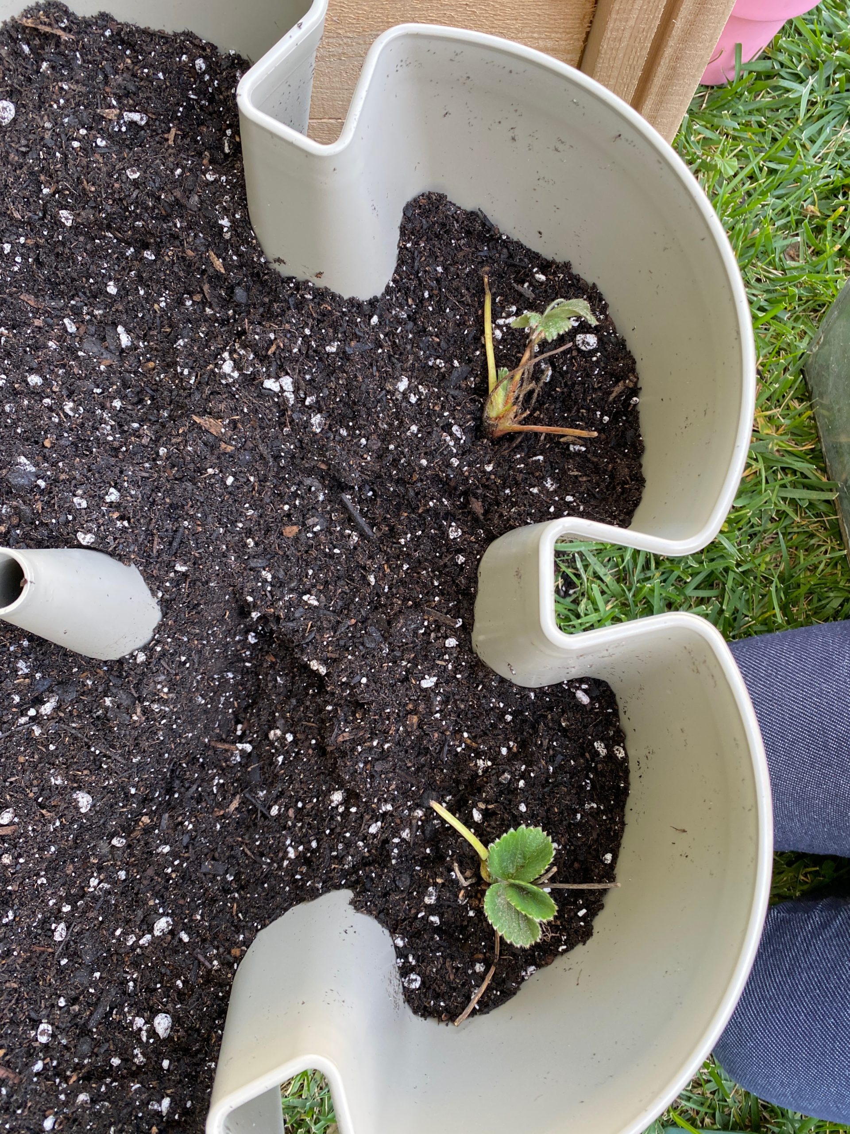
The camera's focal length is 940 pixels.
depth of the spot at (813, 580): 20.7 in
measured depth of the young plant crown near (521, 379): 16.0 in
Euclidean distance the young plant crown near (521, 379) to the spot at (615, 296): 2.1 in
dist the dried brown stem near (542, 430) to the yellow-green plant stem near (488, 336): 1.9 in
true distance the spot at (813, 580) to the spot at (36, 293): 16.7 in
